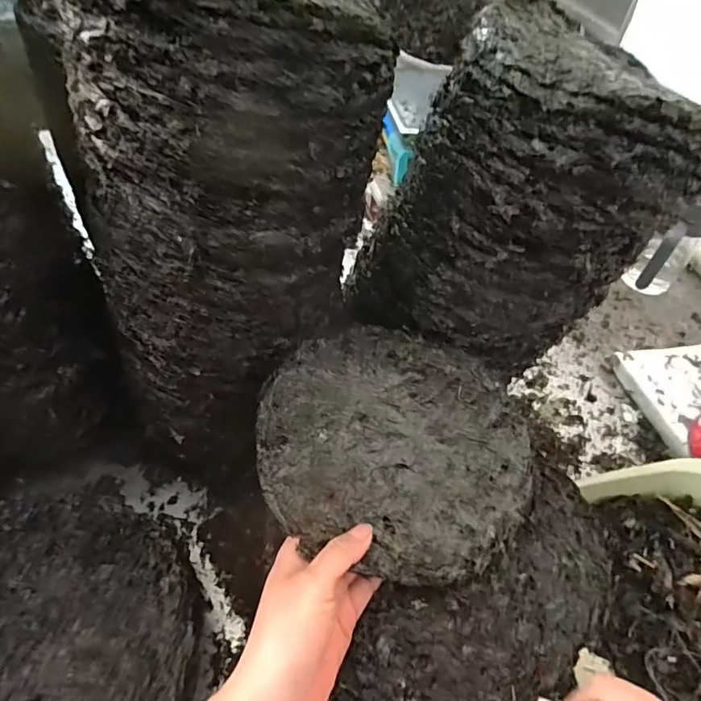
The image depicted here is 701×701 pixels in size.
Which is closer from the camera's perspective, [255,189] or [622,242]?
[255,189]

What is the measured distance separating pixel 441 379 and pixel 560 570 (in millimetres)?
157

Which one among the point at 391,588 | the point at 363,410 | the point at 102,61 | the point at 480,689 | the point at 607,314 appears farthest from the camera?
the point at 607,314

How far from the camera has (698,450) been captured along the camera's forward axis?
0.53m

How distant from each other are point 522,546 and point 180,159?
1.084 ft

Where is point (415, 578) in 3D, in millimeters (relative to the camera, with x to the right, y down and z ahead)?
(41, 146, 311)

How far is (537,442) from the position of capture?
56.8 centimetres

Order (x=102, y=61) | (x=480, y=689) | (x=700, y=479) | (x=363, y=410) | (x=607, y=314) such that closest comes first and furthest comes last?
(x=102, y=61)
(x=480, y=689)
(x=363, y=410)
(x=700, y=479)
(x=607, y=314)

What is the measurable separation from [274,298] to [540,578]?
0.27 m

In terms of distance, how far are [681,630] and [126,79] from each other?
1.870 feet

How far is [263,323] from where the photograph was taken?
1.214 feet

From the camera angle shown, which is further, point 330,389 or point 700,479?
point 700,479

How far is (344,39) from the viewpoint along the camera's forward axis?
24.5cm

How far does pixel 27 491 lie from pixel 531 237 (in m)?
0.53

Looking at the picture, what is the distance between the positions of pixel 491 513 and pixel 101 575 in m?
0.29

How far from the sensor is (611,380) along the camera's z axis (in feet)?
2.12

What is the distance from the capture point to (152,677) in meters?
0.33

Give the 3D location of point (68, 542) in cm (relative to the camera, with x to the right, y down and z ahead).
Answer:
(-21.8, 14.9, 37.7)

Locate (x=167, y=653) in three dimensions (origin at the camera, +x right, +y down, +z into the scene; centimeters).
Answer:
(-12.7, 20.9, 33.7)

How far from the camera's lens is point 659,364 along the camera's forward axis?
623 millimetres

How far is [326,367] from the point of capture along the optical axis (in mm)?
384

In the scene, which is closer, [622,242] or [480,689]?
[480,689]

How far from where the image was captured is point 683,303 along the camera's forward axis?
0.76 m
